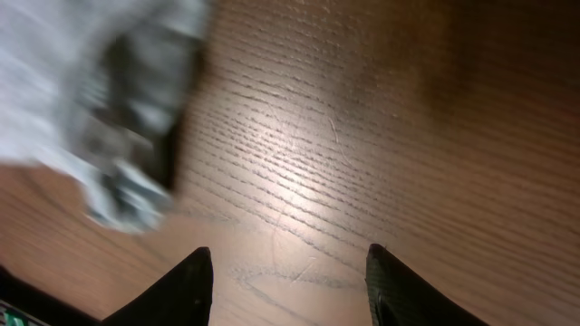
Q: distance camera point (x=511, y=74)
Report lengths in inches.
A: ~4.4 in.
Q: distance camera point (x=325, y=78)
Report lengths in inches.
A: ~5.2 in.
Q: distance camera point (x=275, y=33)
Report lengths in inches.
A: ~5.2 in.
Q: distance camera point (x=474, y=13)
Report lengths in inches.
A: ~4.3 in.
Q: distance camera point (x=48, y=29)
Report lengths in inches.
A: ~6.5 in.
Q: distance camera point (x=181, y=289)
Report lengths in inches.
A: ~2.7 in.
